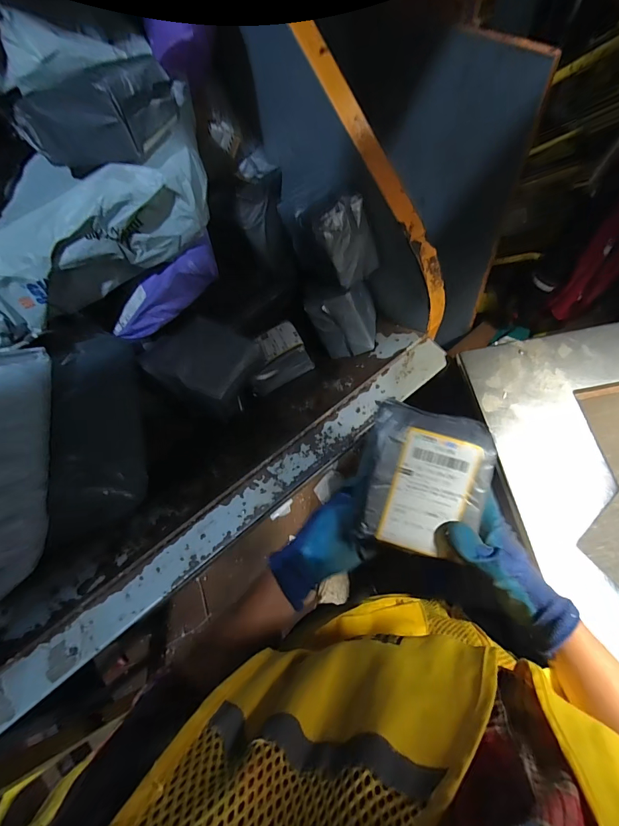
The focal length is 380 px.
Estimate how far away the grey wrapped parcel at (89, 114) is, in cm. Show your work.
Edges: (13, 123), (185, 88)
Physical span ≈ 18.6 cm
Span in pixels = √((185 - 13)² + (123 - 88)²) = 176 px
Depth = focal length × physical span / span in pixels = 380 × 18.6 / 176 = 40.2 cm
